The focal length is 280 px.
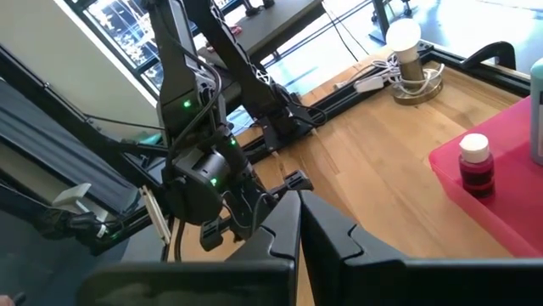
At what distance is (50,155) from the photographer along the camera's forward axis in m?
2.26

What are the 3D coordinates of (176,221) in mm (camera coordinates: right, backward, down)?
(-252, -683, 172)

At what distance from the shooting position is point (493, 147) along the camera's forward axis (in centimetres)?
37.7

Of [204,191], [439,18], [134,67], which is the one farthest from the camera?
[134,67]

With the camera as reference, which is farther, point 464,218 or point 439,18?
point 439,18

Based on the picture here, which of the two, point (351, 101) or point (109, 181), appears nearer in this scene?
point (351, 101)

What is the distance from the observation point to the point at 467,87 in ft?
1.66

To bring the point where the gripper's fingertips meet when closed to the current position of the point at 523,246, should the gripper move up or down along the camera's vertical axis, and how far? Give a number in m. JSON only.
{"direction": "down", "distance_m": 0.071}

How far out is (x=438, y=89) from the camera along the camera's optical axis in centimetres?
52.9

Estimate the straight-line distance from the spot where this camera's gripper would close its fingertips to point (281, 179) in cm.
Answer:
48.4

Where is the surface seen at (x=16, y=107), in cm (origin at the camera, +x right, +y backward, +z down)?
(-212.9, -222.3, -36.6)

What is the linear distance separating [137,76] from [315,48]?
2186 millimetres

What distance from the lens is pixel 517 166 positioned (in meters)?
0.36

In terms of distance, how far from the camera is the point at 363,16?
3.20 m

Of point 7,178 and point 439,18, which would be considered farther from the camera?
point 439,18

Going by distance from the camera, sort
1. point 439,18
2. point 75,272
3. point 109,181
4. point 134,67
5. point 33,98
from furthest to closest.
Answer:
point 134,67 > point 109,181 > point 439,18 > point 75,272 > point 33,98

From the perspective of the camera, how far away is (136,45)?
125.12 inches

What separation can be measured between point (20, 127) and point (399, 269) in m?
2.96

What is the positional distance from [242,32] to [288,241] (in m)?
1.20

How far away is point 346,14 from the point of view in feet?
10.91

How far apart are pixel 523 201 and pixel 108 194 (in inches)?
118.10

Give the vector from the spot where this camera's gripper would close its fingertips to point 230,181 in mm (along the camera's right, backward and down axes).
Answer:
(-72, -256, 20)

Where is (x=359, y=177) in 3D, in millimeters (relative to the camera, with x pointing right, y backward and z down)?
(146, -487, 44)

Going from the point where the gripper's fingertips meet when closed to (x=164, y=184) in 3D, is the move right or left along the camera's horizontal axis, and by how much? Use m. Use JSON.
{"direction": "left", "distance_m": 0.134}

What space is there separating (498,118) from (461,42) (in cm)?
212.2

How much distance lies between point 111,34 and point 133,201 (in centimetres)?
187.3

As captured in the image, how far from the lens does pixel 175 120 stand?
34.2 cm
